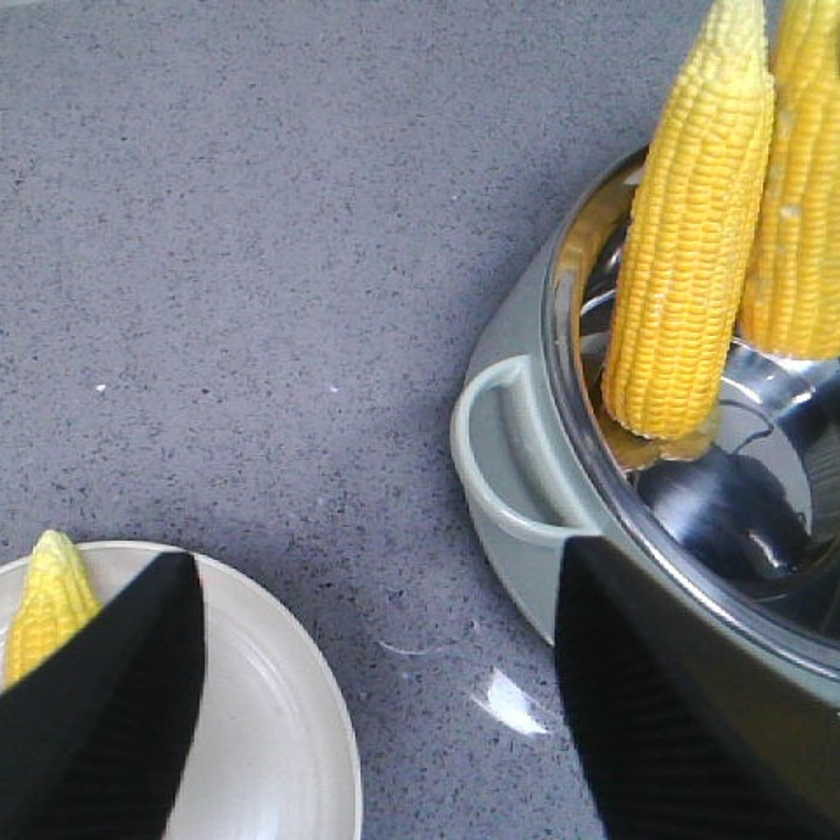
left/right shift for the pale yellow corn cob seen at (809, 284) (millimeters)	right 172
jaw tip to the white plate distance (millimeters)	259
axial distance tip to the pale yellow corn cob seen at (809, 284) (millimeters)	228
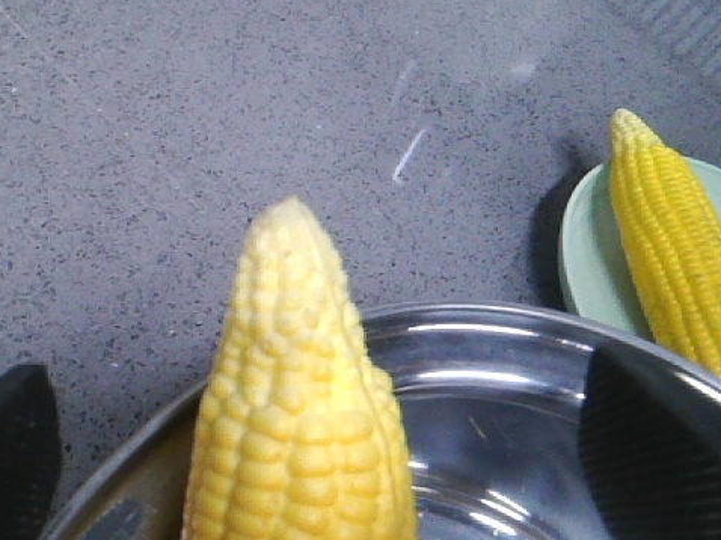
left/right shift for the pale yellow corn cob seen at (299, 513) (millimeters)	left 3
